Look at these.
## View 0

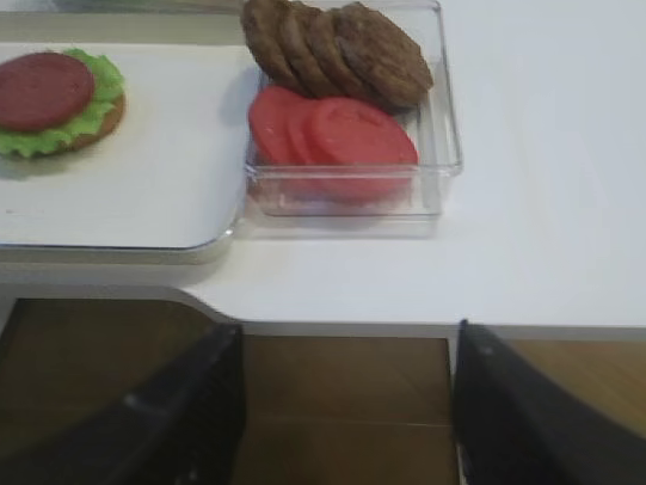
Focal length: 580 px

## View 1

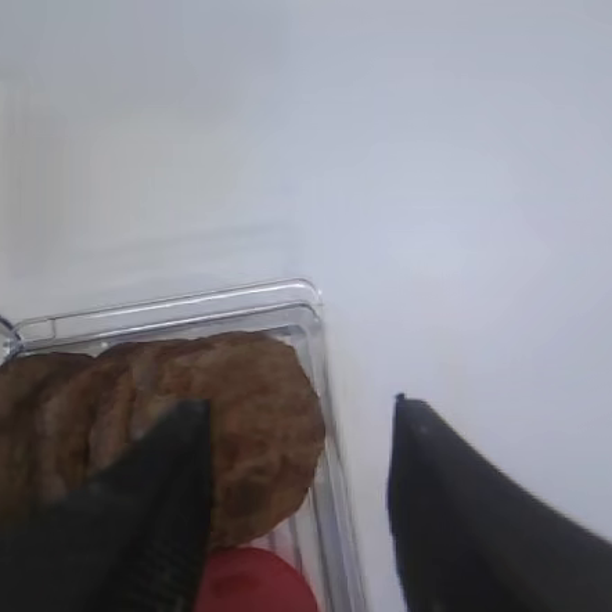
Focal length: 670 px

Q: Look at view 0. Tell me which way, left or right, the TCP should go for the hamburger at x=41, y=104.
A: left
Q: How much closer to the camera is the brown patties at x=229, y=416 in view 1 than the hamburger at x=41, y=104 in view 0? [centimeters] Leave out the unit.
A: 13.5
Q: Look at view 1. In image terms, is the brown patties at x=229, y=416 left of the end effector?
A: Yes
